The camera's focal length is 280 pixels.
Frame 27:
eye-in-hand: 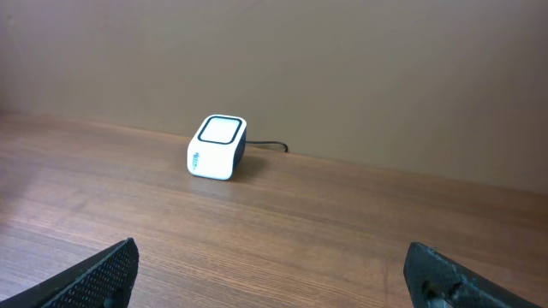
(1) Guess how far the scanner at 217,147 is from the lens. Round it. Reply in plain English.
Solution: Along the camera's viewing axis, the scanner at 217,147 is 0.50 meters out.
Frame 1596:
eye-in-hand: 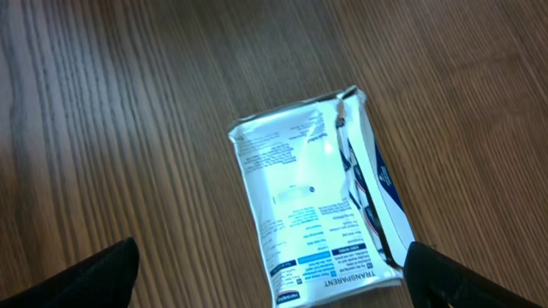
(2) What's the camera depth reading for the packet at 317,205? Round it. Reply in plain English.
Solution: The packet at 317,205 appears at a camera distance of 0.16 meters.
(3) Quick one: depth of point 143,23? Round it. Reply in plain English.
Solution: The camera is separated from point 143,23 by 0.21 meters.
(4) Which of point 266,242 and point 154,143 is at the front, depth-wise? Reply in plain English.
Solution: Looking at point 266,242 and point 154,143, the camera sits closer to point 266,242.
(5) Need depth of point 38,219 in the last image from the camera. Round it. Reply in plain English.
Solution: The photo places point 38,219 in the last image at a depth of 0.21 meters.
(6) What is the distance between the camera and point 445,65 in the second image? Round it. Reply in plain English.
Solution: Seen from the camera, point 445,65 in the second image lies at a depth of 0.18 meters.
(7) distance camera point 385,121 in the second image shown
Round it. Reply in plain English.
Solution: From the lens, point 385,121 in the second image shown is about 0.19 meters away.
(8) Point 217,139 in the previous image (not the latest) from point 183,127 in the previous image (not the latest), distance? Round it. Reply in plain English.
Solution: The 3D distance between point 217,139 in the previous image (not the latest) and point 183,127 in the previous image (not the latest) comes to 0.22 meters.
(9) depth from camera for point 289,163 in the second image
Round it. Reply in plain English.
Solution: The depth at point 289,163 in the second image is 0.16 meters.
